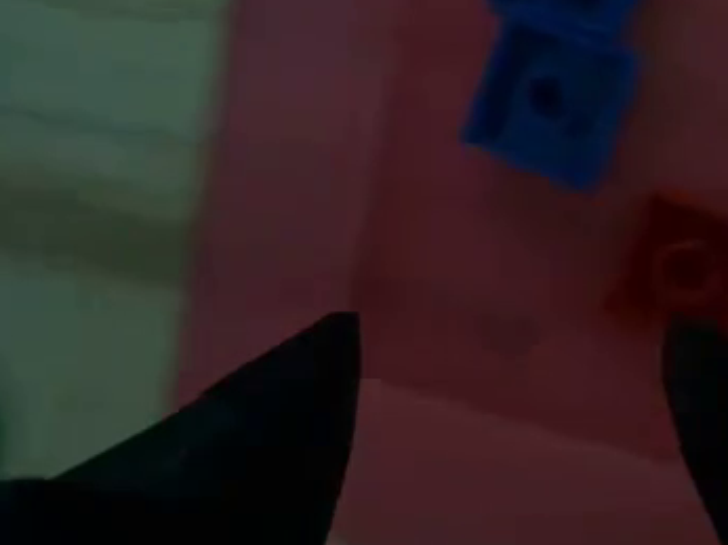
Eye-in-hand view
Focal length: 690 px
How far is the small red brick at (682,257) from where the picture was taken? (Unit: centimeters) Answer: 15.8 centimeters
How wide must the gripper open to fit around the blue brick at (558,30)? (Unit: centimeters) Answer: 3.3 centimeters
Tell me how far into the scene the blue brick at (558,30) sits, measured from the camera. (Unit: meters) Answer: 0.156 meters
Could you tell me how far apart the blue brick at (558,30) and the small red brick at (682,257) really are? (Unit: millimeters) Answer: 59 millimeters
